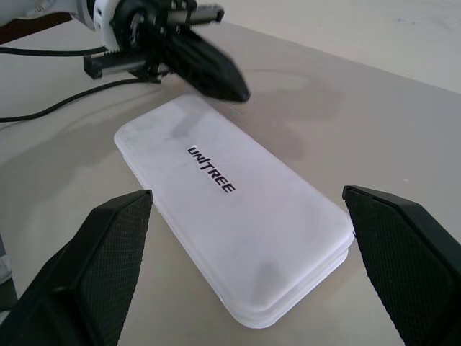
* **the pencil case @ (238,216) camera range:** 18.6 cm
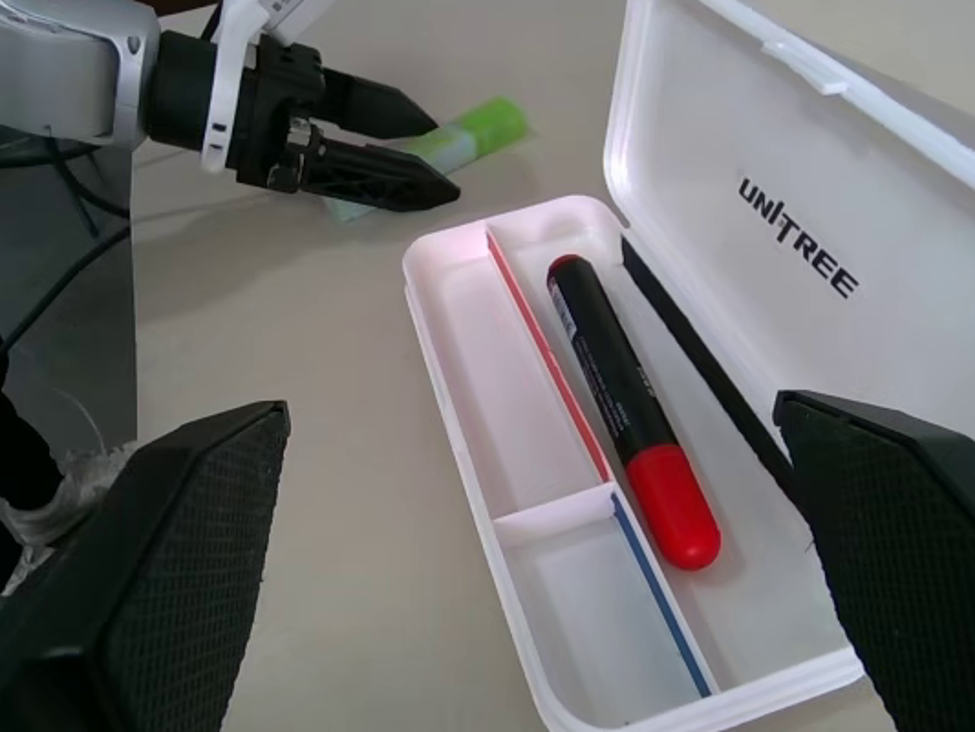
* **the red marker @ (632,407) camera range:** 22.1 cm
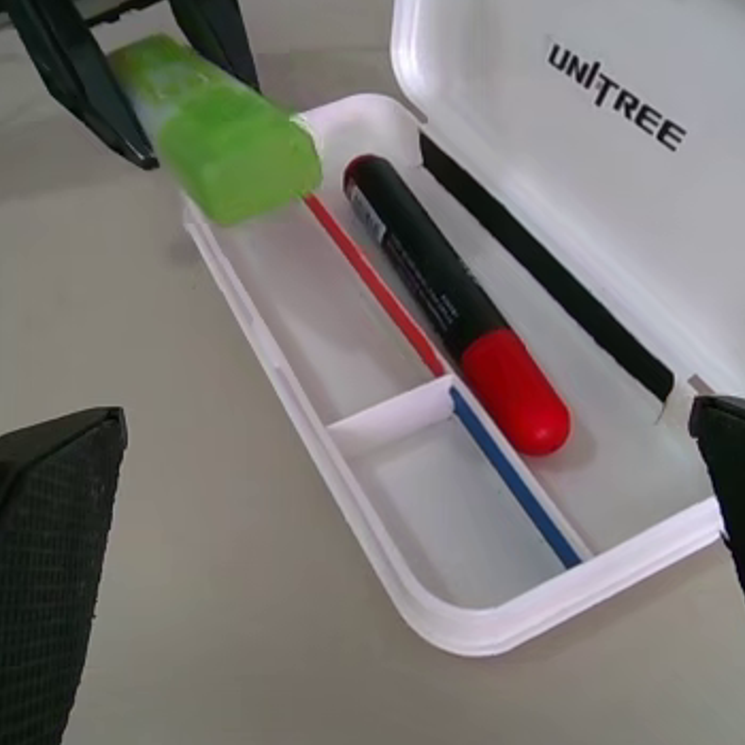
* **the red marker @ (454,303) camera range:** 23.5 cm
